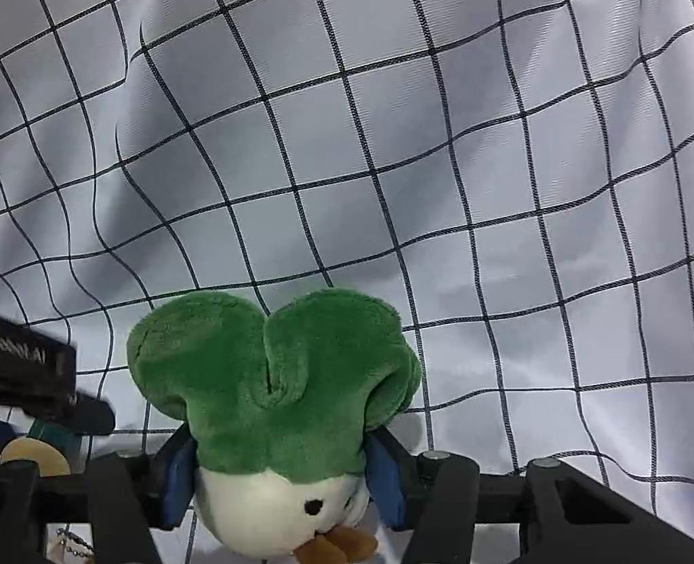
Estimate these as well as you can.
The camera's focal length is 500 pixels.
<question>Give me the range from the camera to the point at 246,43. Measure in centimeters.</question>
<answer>18.0 cm.</answer>
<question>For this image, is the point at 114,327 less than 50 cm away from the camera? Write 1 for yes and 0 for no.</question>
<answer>1</answer>
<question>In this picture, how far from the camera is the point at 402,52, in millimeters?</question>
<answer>177 mm.</answer>
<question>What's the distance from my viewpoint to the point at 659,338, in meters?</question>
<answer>0.170 m.</answer>
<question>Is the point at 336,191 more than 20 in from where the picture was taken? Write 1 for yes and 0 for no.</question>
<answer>0</answer>
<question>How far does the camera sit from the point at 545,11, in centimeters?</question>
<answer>16.6 cm.</answer>
